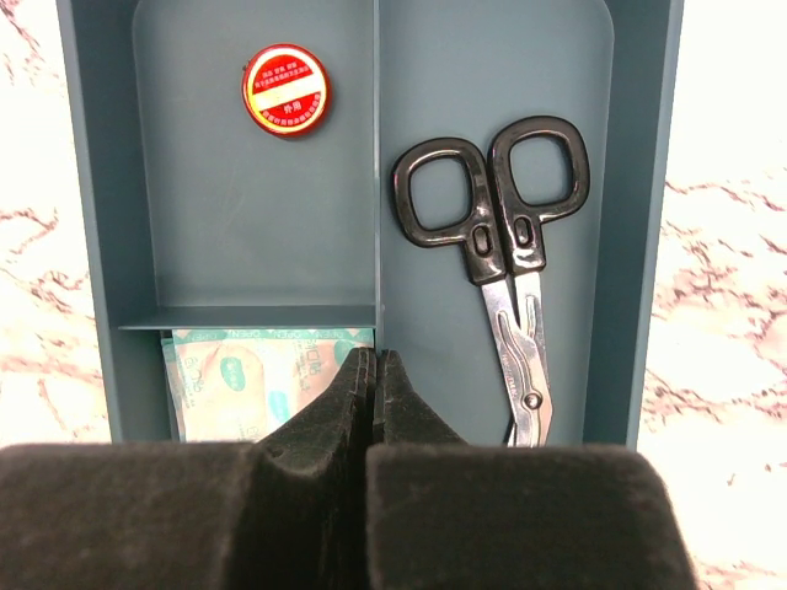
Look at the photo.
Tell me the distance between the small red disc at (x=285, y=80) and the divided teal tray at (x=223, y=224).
Around 50 millimetres.

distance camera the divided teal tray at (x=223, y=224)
Around 159 millimetres.

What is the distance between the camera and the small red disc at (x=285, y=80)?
Around 142 millimetres.

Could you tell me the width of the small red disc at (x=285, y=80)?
Around 26 millimetres.

